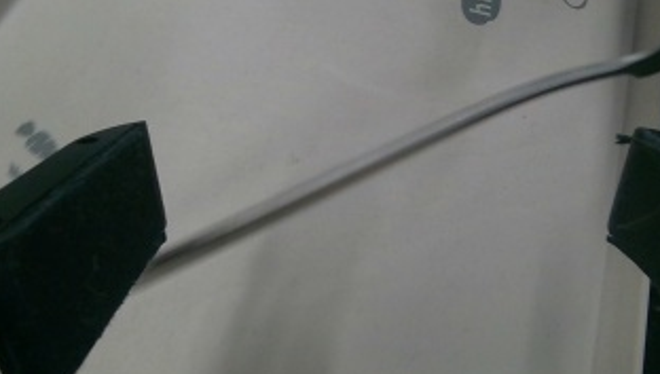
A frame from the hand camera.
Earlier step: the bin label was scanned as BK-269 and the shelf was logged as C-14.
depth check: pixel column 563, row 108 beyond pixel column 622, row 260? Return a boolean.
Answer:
True
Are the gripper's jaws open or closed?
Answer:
Open
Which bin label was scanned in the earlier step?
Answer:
BK-269
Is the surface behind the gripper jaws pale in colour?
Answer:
Yes
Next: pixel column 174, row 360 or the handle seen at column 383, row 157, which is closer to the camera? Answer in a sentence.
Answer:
The nearer to the camera, of pixel column 174, row 360 and the handle seen at column 383, row 157, is pixel column 174, row 360.
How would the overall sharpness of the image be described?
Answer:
Somewhat soft and blurry
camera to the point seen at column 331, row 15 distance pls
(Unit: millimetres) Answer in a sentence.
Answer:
The point seen at column 331, row 15 sits 198 mm from the camera.
